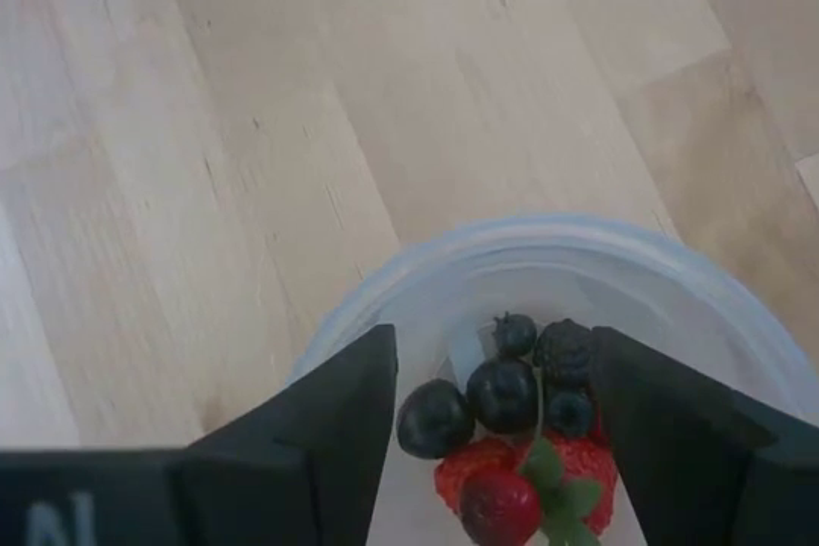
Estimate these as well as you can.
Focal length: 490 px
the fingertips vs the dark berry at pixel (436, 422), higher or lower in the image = higher
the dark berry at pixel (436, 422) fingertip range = 44 mm
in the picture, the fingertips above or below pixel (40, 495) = above
